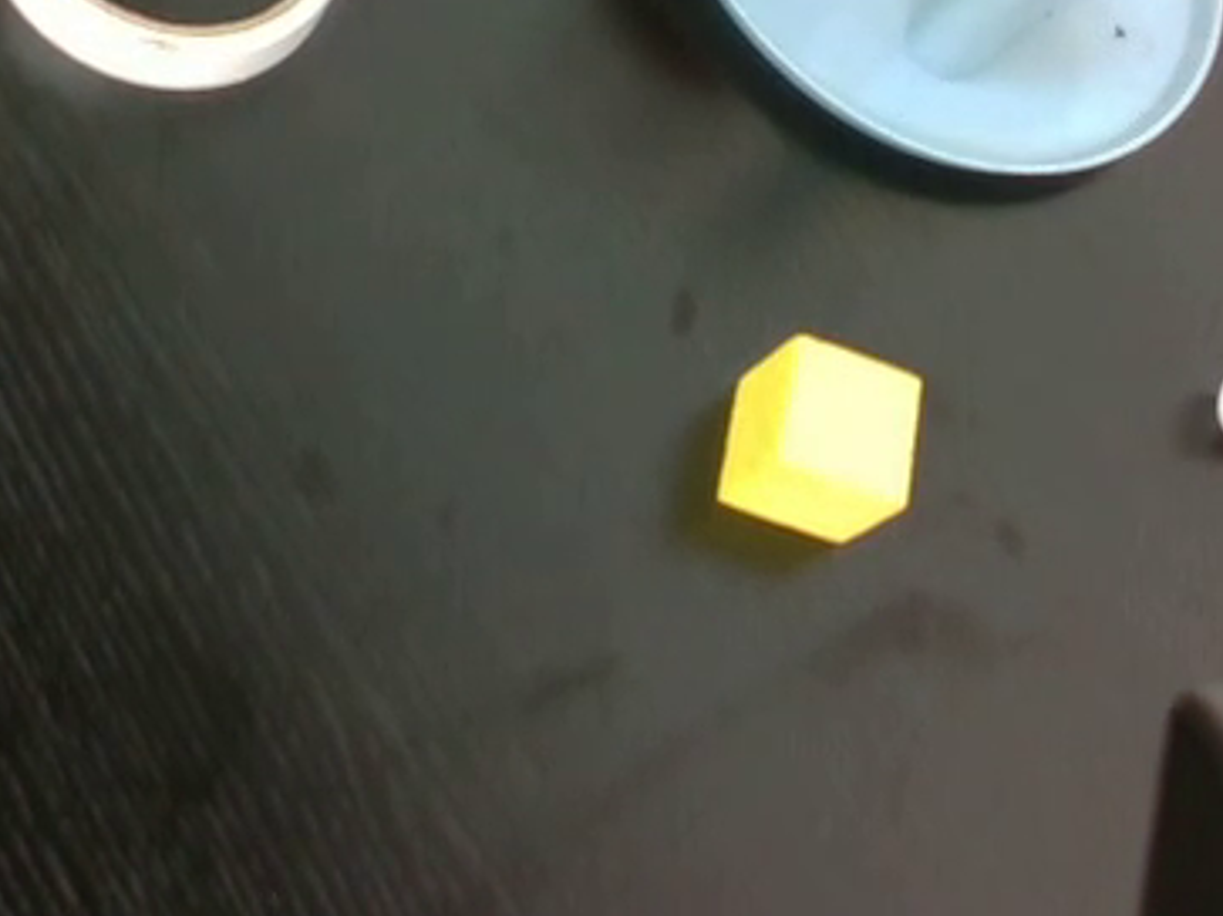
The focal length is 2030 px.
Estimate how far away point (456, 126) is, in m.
0.511
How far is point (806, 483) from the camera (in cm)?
47.5
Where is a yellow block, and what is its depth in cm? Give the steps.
Location: (827, 415)
Endpoints: (795, 526), (854, 350)
Apparent span = sqrt((854 - 795)^2 + (526 - 350)^2) = 186 px
Actual span ≈ 4.5 cm
Depth = focal length * actual span / apparent span = 2030 * 4.5 / 186 = 49.1 cm
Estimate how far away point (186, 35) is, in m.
0.478
